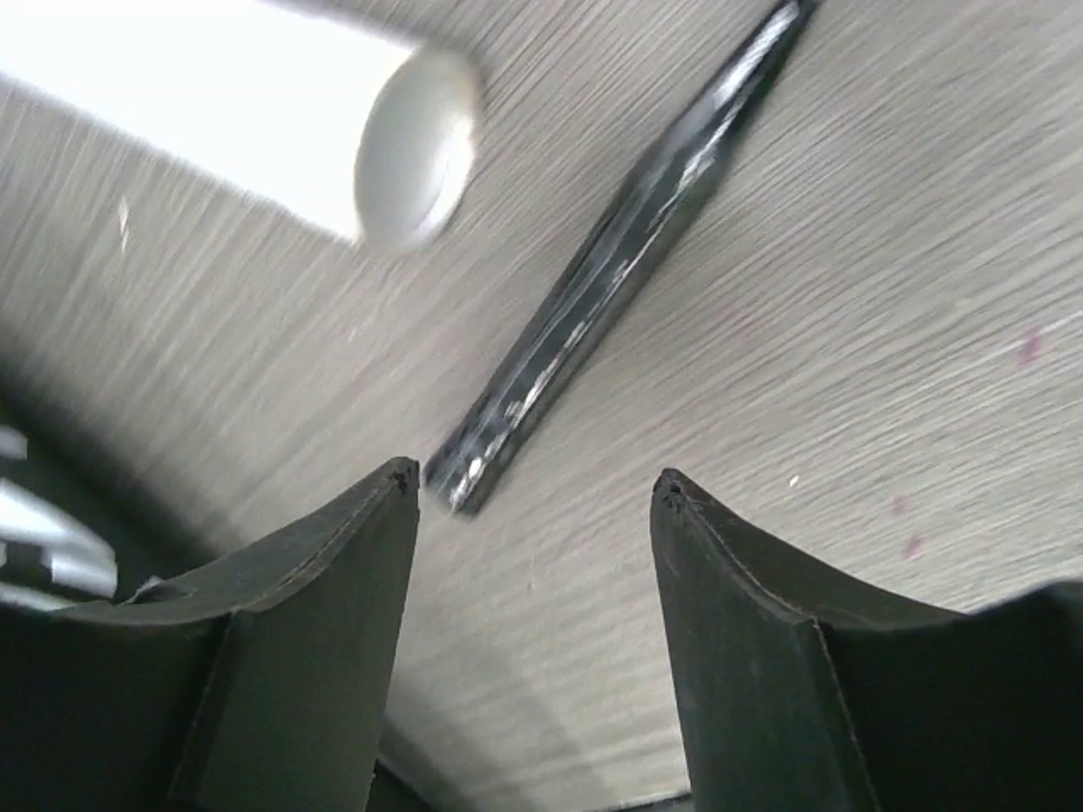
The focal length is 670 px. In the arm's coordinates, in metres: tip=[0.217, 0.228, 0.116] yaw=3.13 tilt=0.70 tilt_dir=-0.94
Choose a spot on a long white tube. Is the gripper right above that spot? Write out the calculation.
Long white tube: at (340, 122)
Going straight down, the gripper lands at: (667, 372)
Gap right in the image ≈ -0.081 m
Gap up in the image ≈ 0.080 m
Image right, in the arm's axes = (cos(yaw), sin(yaw)) = (cos(3.13), sin(3.13)) = (-1.000, 0.012)
Image up, in the arm's axes = (-sin(yaw), cos(yaw)) = (-0.012, -1.000)
Move = gap right · image right + gap up · image up = -0.081 · (-1.000, 0.012) + 0.080 · (-0.012, -1.000) = (0.080, -0.081) m
New position = tip + move = (0.217, 0.228) + (0.080, -0.081) = (0.297, 0.147) m
Distance to move = √(0.080² + (-0.081)²) = 0.114 m
Lined up (within 0.02 m)? 0.114 ≥ 0.02, so no
